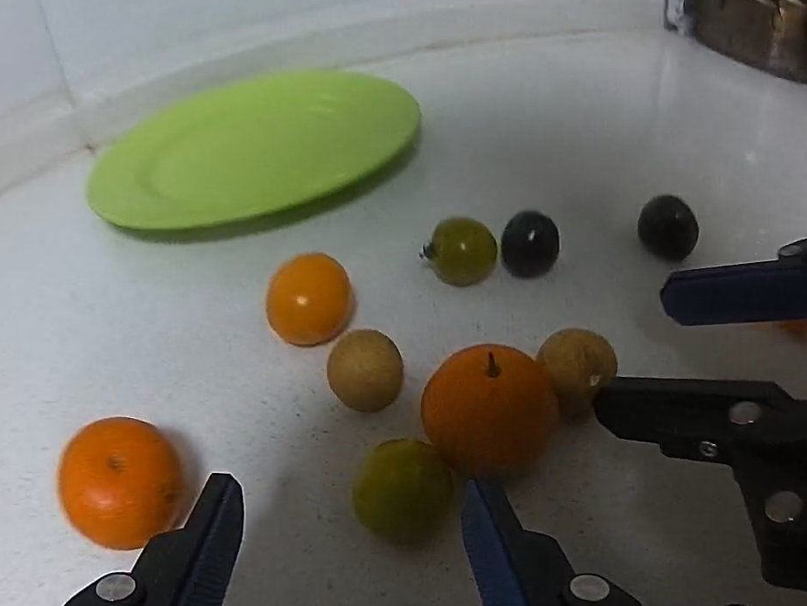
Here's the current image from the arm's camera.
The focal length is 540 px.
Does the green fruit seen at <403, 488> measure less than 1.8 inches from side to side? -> yes
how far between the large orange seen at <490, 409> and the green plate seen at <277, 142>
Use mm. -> around 259 millimeters
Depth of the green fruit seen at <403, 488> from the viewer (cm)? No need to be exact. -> around 14 centimeters
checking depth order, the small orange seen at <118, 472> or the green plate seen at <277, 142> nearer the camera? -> the small orange
